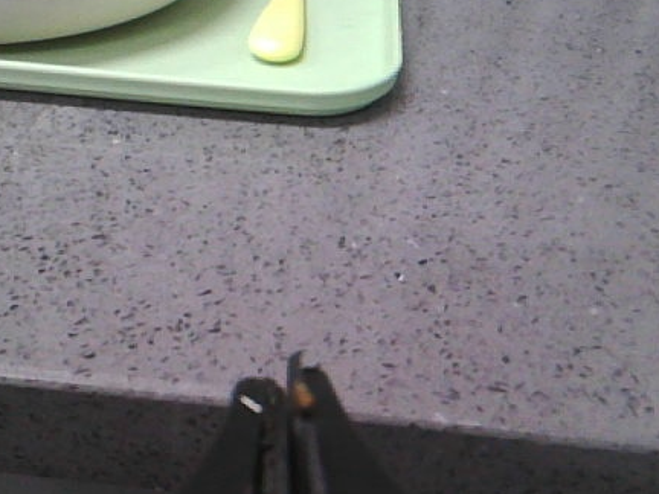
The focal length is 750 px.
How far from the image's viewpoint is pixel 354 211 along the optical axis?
23.1 centimetres

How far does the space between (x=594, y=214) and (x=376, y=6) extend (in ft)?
0.55

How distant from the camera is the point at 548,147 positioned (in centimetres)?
27.1

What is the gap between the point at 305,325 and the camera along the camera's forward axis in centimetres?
19.1

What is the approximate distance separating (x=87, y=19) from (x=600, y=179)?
0.20m

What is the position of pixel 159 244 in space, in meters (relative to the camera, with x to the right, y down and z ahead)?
(-0.048, -0.001, 0.211)

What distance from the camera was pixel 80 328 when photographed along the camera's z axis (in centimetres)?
18.3

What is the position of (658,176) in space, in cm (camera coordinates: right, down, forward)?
(10.9, -2.4, 26.0)

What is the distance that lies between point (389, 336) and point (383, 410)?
0.077 feet

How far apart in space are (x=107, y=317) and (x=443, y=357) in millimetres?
84

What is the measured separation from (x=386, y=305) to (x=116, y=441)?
7.6 centimetres

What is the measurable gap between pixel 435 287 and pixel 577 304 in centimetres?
3.7

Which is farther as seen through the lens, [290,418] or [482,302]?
[482,302]

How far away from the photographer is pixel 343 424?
9.6cm

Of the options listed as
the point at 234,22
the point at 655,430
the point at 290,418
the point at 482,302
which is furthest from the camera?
the point at 234,22

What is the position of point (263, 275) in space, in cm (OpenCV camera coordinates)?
(-1.8, 0.8, 20.5)

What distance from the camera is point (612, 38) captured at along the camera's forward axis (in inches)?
13.79

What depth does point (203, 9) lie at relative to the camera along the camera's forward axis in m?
0.34

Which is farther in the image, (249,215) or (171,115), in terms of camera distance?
(171,115)

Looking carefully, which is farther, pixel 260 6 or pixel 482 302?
pixel 260 6

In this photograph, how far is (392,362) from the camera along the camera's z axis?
0.18 meters

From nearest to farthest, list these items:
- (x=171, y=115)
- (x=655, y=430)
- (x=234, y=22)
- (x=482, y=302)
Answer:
(x=655, y=430), (x=482, y=302), (x=171, y=115), (x=234, y=22)

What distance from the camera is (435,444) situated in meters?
0.17
